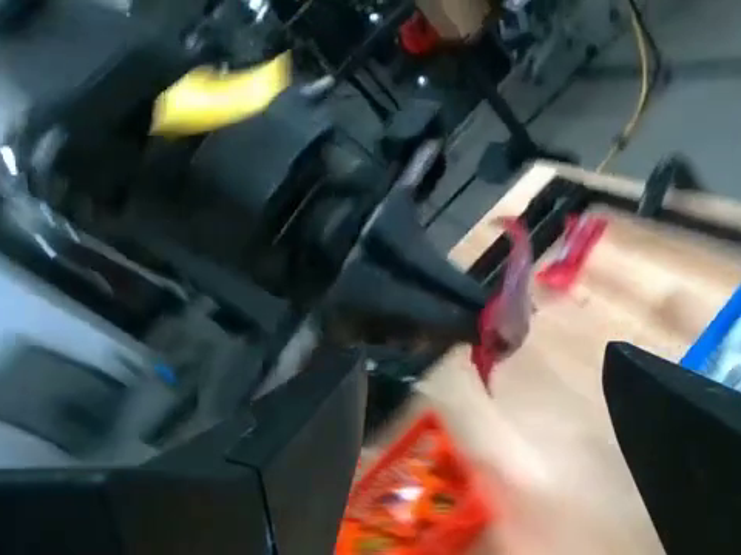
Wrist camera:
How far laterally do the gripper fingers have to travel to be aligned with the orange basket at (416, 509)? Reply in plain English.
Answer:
The TCP must translate sideways to align with the orange basket, by 36 mm to the left.
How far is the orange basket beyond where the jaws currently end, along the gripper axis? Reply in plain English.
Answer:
The axial distance from the jaws to the orange basket is 225 mm.
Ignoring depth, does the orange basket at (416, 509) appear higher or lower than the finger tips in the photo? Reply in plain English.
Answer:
In the photo, the orange basket at (416, 509) appears lower than the finger tips.
